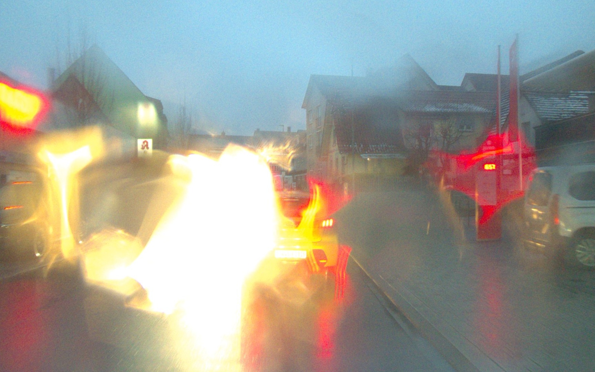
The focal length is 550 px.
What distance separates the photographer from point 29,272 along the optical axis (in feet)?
35.4

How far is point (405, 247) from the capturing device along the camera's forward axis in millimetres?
13386

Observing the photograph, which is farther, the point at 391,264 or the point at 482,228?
the point at 482,228

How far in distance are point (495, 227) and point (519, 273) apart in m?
5.60

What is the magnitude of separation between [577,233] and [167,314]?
23.5 ft

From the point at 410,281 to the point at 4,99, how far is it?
50.8ft

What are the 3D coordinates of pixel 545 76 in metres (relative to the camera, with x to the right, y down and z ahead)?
(8.43, -3.56, 18.94)

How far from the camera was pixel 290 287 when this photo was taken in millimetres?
8643

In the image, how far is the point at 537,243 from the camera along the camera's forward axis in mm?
10477

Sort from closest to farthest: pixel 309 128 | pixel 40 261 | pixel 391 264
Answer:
pixel 391 264 → pixel 40 261 → pixel 309 128

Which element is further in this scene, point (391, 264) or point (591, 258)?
point (391, 264)

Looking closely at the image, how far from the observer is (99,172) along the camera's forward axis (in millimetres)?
31044

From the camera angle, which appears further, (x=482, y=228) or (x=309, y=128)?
(x=309, y=128)

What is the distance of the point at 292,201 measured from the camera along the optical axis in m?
9.17

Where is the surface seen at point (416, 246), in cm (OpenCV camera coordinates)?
(289, 140, 1350)

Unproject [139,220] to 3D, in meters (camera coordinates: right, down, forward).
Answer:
(-6.98, 1.45, 24.37)

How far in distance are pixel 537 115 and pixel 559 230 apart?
26.2 meters

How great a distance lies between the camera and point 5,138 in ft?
62.6

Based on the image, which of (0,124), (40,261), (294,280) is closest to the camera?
(294,280)

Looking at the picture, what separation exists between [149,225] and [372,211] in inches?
490

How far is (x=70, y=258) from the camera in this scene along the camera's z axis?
12444 millimetres

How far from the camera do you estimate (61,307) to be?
7.09 metres

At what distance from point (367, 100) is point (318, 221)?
37.8 meters
